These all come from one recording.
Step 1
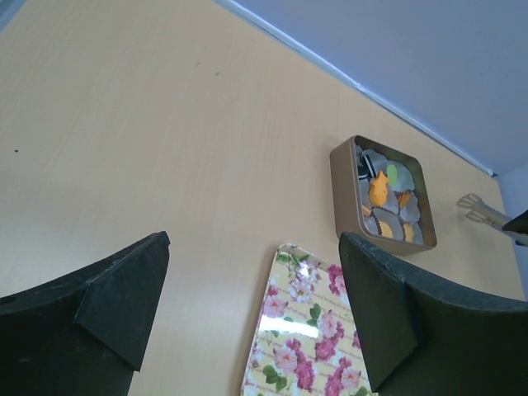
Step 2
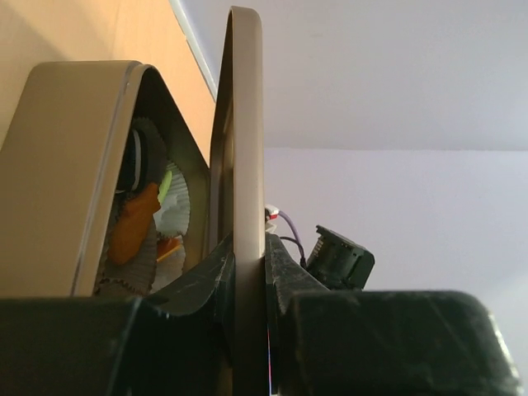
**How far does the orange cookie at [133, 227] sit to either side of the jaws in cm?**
9.1 centimetres left

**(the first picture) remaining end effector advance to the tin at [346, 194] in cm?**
about 25.9 centimetres

